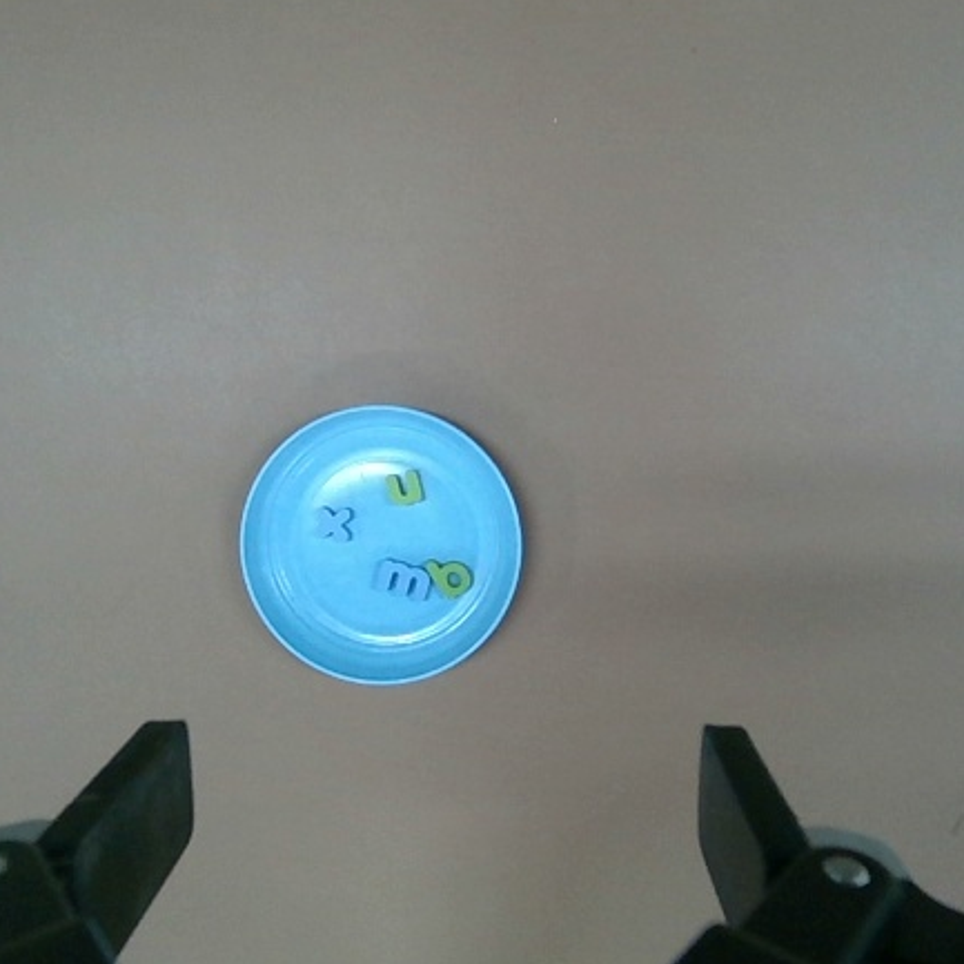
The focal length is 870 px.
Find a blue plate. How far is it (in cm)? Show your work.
Location: (381, 528)
Opposite edges: (241, 544), (519, 544)
Span in the image = 519 - 241 = 278 px
True span ~ 19.8 cm
Distance = focal length * true span / span in the image = 870 * 19.8 / 278 = 62.0 cm
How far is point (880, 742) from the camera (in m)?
0.641
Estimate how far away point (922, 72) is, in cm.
61.1
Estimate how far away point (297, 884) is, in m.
0.653
